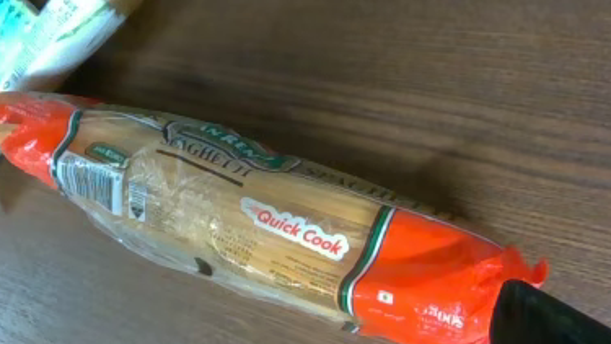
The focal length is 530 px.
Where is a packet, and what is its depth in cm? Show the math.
Pixel: (230, 211)
Edge pixels: (218, 281), (265, 149)
Size in pixels = √((265 − 218)² + (281 − 149)²) = 140 px
Real size ≈ 6.7 cm
Distance from the camera = focal length × real size / size in pixels = 530 × 6.7 / 140 = 25.4 cm
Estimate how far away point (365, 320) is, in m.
0.206
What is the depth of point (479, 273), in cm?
18.7
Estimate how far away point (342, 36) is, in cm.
30.3
